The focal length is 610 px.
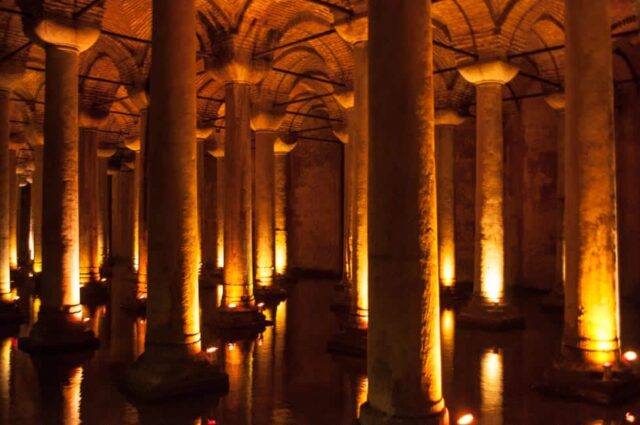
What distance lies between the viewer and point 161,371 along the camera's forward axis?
6.97m

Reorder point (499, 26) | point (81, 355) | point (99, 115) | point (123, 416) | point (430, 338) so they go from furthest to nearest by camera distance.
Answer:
point (99, 115) → point (499, 26) → point (81, 355) → point (123, 416) → point (430, 338)

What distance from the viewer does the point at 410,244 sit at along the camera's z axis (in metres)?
4.62

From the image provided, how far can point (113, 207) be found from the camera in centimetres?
2759

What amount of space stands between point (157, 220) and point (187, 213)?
0.35 m

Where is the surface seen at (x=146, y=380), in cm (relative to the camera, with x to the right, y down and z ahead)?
(-198, 192, 698)

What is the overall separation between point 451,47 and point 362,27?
312 centimetres

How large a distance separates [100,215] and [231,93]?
15.8 m

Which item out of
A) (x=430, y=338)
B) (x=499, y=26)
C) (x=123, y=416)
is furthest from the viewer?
(x=499, y=26)

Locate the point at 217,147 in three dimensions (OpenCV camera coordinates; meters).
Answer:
(-3.57, -2.27, 21.30)

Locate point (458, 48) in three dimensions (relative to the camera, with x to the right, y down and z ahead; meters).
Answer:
(2.88, -3.40, 12.68)

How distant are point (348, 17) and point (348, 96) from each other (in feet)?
14.7

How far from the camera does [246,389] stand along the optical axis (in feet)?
24.5

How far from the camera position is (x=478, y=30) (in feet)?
40.6

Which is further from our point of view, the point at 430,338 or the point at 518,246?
the point at 518,246

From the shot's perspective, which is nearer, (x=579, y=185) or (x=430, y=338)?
(x=430, y=338)

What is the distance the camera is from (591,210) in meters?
7.22

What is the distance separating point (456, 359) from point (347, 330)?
1749 mm

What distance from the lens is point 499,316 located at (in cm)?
1209

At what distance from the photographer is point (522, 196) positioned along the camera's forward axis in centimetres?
1895

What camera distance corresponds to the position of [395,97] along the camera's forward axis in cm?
467

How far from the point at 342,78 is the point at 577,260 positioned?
882 cm

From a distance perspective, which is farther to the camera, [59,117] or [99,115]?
[99,115]
